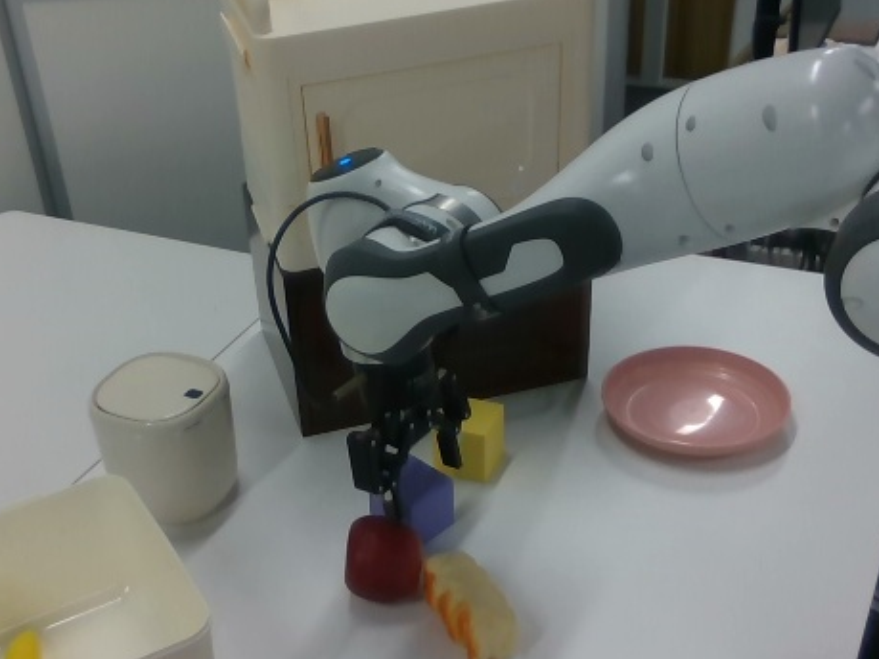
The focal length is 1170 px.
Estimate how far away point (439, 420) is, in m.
1.116
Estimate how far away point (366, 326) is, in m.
0.880
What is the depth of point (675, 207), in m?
0.747
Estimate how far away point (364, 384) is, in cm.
106.3
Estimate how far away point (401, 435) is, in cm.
108.5
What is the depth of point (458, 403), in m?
1.142
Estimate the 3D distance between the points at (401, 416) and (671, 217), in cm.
39.4
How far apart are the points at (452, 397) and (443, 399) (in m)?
0.015
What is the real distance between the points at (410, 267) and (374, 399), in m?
0.242
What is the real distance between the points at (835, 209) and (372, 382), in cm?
44.9
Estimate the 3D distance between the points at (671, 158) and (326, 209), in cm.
32.1
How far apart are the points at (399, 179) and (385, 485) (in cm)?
29.6
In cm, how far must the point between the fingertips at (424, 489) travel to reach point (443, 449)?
4.8
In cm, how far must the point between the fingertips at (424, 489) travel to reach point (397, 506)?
5.3
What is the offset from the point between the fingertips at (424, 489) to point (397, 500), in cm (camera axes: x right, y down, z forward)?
-2.9, 0.6, -4.5
